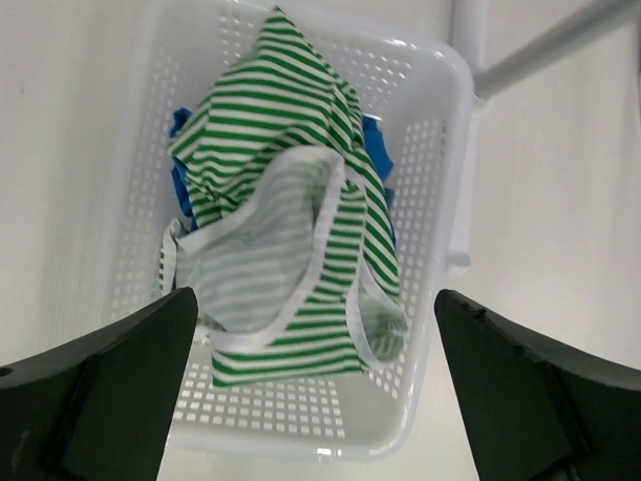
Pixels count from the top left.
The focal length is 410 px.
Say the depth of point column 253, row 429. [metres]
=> around 0.325 m
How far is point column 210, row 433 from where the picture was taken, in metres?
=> around 0.314 m
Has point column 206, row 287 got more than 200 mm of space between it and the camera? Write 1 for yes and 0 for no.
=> 1
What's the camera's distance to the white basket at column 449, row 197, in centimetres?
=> around 33.3 cm
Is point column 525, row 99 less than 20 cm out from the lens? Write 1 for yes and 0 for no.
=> 0
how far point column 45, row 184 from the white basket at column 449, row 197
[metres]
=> around 0.371 m
